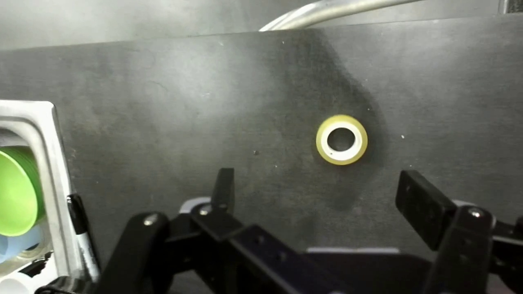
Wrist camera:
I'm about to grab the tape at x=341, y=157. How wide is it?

I'd put it at 4.7 centimeters.

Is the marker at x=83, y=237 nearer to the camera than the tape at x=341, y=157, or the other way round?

The tape is closest.

